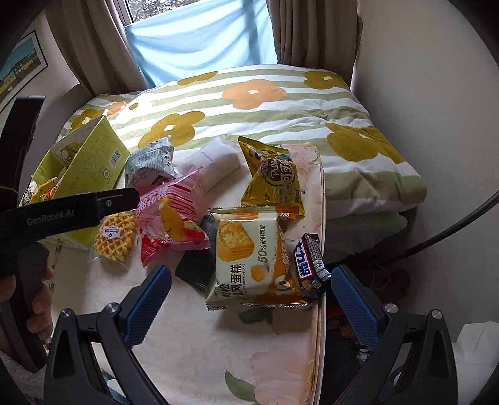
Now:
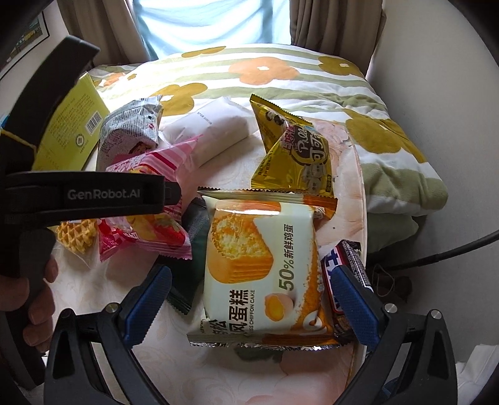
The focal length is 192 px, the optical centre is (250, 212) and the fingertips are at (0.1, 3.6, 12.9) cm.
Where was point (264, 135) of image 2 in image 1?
[250, 166]
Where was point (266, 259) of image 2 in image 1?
[250, 245]
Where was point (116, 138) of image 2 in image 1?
[141, 173]
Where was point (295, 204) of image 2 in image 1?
[267, 213]
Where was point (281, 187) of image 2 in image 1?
[261, 203]
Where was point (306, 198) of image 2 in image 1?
[277, 208]
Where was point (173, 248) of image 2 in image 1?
[198, 243]
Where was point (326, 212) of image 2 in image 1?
[290, 216]
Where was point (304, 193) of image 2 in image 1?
[276, 205]
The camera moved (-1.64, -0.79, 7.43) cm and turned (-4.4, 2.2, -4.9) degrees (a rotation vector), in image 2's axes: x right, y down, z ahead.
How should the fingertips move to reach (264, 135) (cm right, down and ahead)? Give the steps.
In image 1: (250, 166)
Lens distortion: small
Without the rotation = (250, 166) rotated by (4.4, -2.2, 4.9) degrees = (247, 150)
Shift in x = 247 - 264 = -17 px
Pixels from centre = 247 - 250 = -3 px
Depth = (focal length × move right - pixels from centre × move ahead) / shift = (192 × (-1.64) - (-3) × 7.43) / (-17) = (-314.88 - (-22.29)) / (-17) = -292.59 / (-17) = 17.2 cm
Right of the camera ≈ 1.4 cm
Down from the camera ≈ -7.3 cm
From the fingertips = (right, down, depth) - fingertips = (1.4, -7.3, 17.2) - (0.1, 3.6, 12.9) = (1.3, -10.9, 4.3) cm
Between the fingers? no
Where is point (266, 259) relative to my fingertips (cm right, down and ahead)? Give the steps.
In image 1: (250, 245)
Lens distortion: small
Without the rotation = (250, 245) rotated by (4.4, -2.2, 4.9) degrees = (240, 230)
Shift in y = 230 - 259 = -29 px
Pixels from centre = 230 - 212 = 18 px
Depth = (focal length × move down - pixels from centre × move ahead) / shift = (192 × (-0.79) - 18 × 7.43) / (-29) = (-151.68 - 133.74) / (-29) = -285.42 / (-29) = 9.8 cm
Right of the camera = (x - centre x) × depth / focal length = (266 - 250) × 9.8 / 192 = 0.8 cm
Down from the camera = (y - centre y) × depth / focal length = (259 - 212) × 9.8 / 192 = 2.4 cm
From the fingertips = (right, down, depth) - fingertips = (0.8, 2.4, 9.8) - (0.1, 3.6, 12.9) = (0.7, -1.2, -3.1) cm
Between the fingers? no
